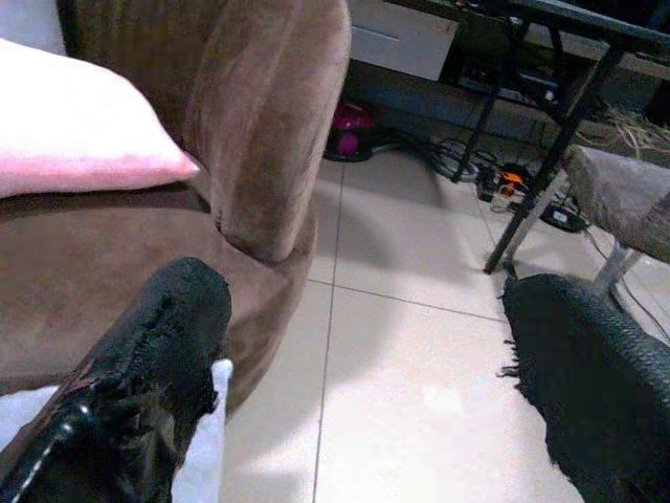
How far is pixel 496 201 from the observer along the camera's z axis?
5.767 feet

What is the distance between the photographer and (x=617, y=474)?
0.064 m

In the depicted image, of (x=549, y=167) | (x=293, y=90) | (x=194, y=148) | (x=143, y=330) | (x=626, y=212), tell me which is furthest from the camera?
(x=549, y=167)

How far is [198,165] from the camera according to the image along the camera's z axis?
642 millimetres

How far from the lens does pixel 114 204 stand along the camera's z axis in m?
0.554

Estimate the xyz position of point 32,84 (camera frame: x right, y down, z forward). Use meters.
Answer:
(-0.363, -0.195, 0.522)

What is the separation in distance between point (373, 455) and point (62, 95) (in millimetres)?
751

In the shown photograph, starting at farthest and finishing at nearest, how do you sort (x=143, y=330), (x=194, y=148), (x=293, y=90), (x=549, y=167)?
(x=549, y=167)
(x=194, y=148)
(x=293, y=90)
(x=143, y=330)

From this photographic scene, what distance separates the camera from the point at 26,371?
397mm

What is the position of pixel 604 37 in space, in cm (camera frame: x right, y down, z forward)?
(57.4, -44.2, 91.3)

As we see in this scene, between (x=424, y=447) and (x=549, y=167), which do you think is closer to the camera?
(x=424, y=447)

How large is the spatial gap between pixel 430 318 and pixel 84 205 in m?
0.848

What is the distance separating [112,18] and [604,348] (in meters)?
0.852

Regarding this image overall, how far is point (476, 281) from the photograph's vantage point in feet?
4.273

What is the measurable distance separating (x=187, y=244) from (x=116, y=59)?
0.400 metres

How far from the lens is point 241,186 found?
517mm

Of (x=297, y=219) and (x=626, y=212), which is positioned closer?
(x=297, y=219)

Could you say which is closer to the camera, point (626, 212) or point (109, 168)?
point (109, 168)

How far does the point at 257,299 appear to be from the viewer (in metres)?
0.551

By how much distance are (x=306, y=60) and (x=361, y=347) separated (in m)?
0.668

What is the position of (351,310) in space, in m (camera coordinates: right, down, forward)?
(0.043, 0.161, 1.076)

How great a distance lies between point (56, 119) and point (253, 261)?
282 millimetres

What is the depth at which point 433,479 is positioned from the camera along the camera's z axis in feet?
2.584
